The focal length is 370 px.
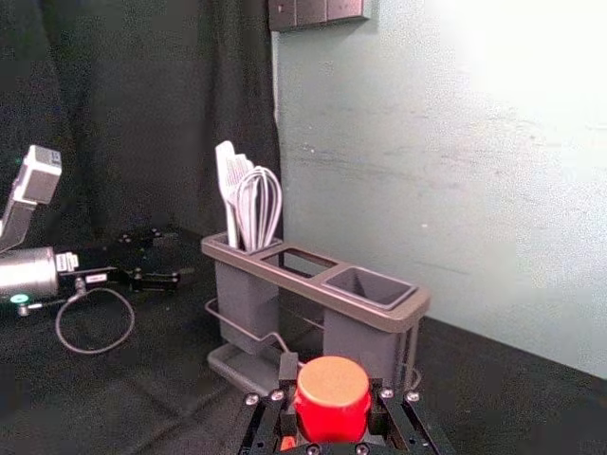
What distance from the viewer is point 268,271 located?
13.19 inches

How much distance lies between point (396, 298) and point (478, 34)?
59.9 centimetres

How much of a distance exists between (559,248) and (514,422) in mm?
433

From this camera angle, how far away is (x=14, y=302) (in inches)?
15.44

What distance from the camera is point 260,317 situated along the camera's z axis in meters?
0.40

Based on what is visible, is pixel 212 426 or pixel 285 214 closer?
pixel 212 426

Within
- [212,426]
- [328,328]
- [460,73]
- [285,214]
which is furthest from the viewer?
[285,214]

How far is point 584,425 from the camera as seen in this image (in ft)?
1.24

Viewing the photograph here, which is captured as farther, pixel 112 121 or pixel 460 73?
pixel 112 121

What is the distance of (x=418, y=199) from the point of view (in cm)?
83.4

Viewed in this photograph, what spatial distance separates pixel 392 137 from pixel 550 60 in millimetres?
314

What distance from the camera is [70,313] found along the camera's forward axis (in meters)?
0.55

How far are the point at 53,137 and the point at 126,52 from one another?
232 mm

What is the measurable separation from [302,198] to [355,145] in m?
0.23

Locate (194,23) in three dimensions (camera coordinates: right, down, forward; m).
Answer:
(-0.242, -0.461, 0.831)

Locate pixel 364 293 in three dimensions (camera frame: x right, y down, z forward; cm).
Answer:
(5.5, 5.8, 33.5)

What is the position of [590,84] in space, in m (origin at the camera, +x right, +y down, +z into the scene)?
(0.464, -0.232, 0.598)

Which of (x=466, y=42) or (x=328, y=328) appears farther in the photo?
(x=466, y=42)

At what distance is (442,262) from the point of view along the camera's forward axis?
83.8 cm

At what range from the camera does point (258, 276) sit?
34.7cm

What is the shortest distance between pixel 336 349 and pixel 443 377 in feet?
0.66

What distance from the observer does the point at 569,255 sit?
681mm

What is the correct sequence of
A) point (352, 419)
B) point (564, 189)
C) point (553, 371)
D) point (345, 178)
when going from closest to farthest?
1. point (352, 419)
2. point (553, 371)
3. point (564, 189)
4. point (345, 178)
